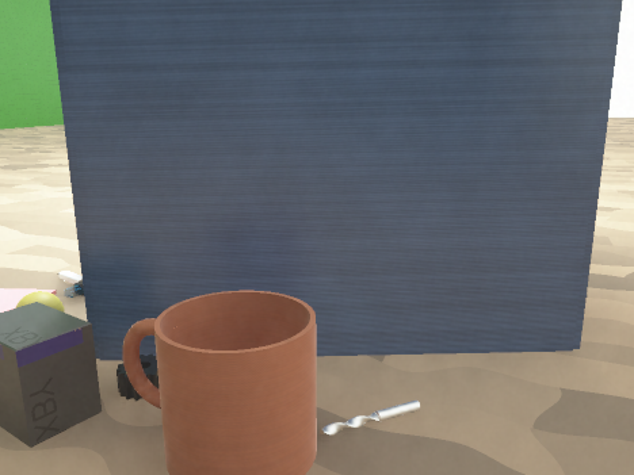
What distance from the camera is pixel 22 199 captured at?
44.24 inches

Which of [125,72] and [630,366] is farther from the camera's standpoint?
[630,366]

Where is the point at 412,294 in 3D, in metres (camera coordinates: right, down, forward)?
(0.073, 0.044, 0.432)

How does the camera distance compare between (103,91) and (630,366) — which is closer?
(103,91)

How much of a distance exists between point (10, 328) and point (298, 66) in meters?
0.253

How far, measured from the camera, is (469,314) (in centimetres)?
43.8

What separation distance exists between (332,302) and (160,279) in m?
0.132

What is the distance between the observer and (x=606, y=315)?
520mm

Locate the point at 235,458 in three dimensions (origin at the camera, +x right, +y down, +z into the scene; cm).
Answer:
(-4.1, 11.0, 27.7)

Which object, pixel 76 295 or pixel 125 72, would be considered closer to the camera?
pixel 125 72

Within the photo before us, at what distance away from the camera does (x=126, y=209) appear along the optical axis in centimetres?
40.5

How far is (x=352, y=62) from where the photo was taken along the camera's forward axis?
38.7 centimetres

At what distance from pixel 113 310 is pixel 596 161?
0.379m

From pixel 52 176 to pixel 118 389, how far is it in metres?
1.227

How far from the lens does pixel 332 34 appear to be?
38.2cm

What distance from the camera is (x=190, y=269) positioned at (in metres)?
0.419

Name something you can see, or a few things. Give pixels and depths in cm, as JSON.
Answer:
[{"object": "mug", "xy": [232, 397], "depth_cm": 26.9}, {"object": "box", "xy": [34, 371], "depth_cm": 32.0}]

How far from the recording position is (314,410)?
1.016ft
